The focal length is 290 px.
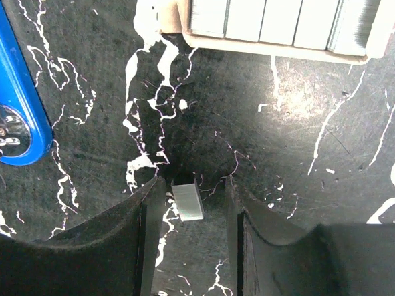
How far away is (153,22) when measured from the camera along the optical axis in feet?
0.382

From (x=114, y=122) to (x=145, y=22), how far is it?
0.048 meters

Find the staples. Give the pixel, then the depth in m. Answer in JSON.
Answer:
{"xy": [279, 13], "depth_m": 0.105}

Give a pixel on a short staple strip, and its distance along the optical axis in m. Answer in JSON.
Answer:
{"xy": [187, 201], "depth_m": 0.151}

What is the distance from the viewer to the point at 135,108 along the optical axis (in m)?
0.135

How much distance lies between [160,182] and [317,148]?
3.03 inches

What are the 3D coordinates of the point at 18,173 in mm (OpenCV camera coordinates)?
(-97, 14, 161)

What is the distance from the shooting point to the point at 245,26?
108mm

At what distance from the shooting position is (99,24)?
0.119 m

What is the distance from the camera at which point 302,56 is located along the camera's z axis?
0.350ft

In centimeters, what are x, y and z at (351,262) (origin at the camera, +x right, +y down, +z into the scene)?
(1.7, 1.2, 3.1)

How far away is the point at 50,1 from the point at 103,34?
23 millimetres

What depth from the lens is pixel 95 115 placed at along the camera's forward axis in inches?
5.48

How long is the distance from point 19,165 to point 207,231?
0.358 feet

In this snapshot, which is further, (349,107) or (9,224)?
(9,224)

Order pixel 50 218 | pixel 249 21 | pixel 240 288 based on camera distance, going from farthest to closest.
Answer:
pixel 50 218
pixel 249 21
pixel 240 288

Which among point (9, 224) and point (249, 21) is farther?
point (9, 224)

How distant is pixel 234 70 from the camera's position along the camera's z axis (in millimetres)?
122

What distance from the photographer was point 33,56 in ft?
0.421
